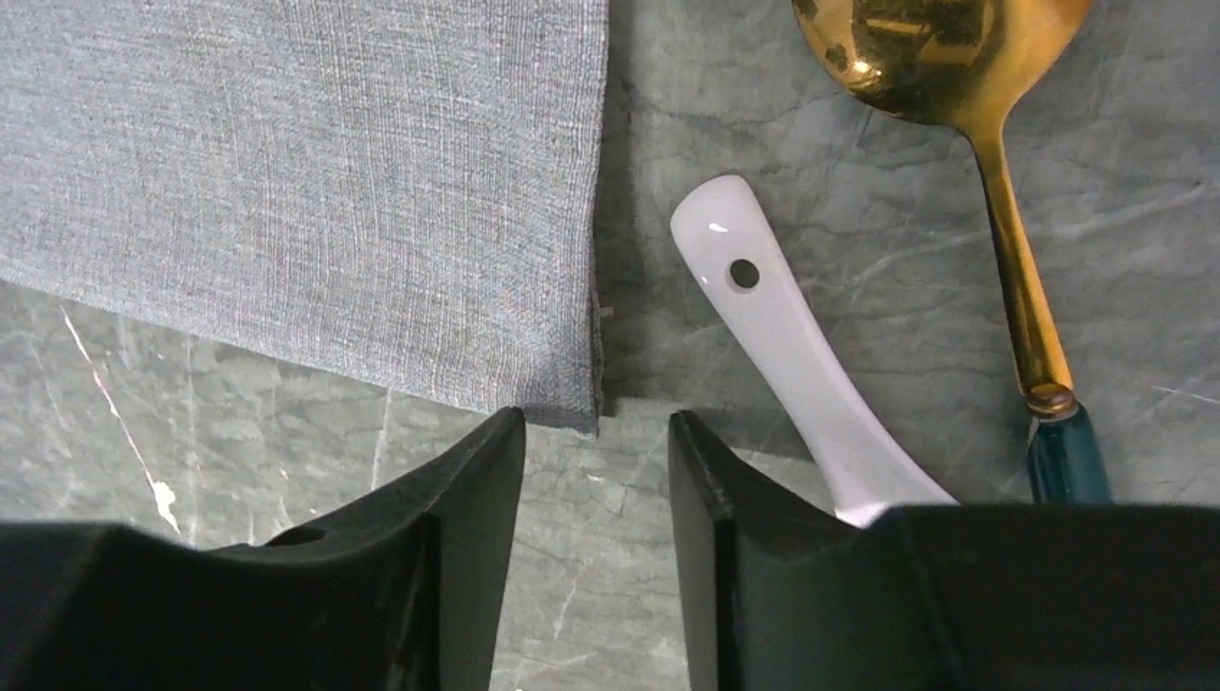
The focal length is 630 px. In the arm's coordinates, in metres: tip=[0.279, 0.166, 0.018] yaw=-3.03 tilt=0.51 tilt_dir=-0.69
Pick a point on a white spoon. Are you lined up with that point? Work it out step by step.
White spoon: pixel (718, 223)
Going straight down, the gripper lands at: (600, 416)
Gap right in the image ≈ 0.025 m
Gap up in the image ≈ 0.051 m
Image right, in the arm's axes = (cos(yaw), sin(yaw)) = (cos(-3.03), sin(-3.03)) = (-0.994, -0.111)
Image up, in the arm's axes = (-sin(yaw), cos(yaw)) = (0.111, -0.994)
Move = gap right × image right + gap up × image up = 0.025 × (-0.994, -0.111) + 0.051 × (0.111, -0.994) = (-0.019, -0.053) m
Goal = tip + move = (0.279, 0.166) + (-0.019, -0.053) = (0.260, 0.113) m
Distance to move = √((-0.019)² + (-0.053)²) = 0.056 m
Lined up (within 0.02 m)? 0.056 ≥ 0.02, so no
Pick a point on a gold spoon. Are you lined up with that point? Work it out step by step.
Gold spoon: pixel (938, 61)
Going straight down, the gripper lands at: (600, 416)
Gap right in the image ≈ 0.057 m
Gap up in the image ≈ 0.081 m
Image right, in the arm's axes = (cos(yaw), sin(yaw)) = (cos(-3.03), sin(-3.03)) = (-0.994, -0.111)
Image up, in the arm's axes = (-sin(yaw), cos(yaw)) = (0.111, -0.994)
Move = gap right × image right + gap up × image up = 0.057 × (-0.994, -0.111) + 0.081 × (0.111, -0.994) = (-0.048, -0.087) m
Goal = tip + move = (0.279, 0.166) + (-0.048, -0.087) = (0.231, 0.079) m
Distance to move = √((-0.048)² + (-0.087)²) = 0.099 m
Lined up (within 0.02 m)? 0.099 ≥ 0.02, so no
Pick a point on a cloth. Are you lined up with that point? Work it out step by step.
Cloth: pixel (298, 179)
Going straight down, the gripper lands at: (600, 416)
Gap right in the image ≈ -0.080 m
Gap up in the image ≈ 0.050 m
Image right, in the arm's axes = (cos(yaw), sin(yaw)) = (cos(-3.03), sin(-3.03)) = (-0.994, -0.111)
Image up, in the arm's axes = (-sin(yaw), cos(yaw)) = (0.111, -0.994)
Move = gap right × image right + gap up × image up = -0.080 × (-0.994, -0.111) + 0.050 × (0.111, -0.994) = (0.085, -0.041) m
Goal = tip + move = (0.279, 0.166) + (0.085, -0.041) = (0.364, 0.125) m
Distance to move = √(0.085² + (-0.041)²) = 0.094 m
Lined up (within 0.02 m)? 0.094 ≥ 0.02, so no
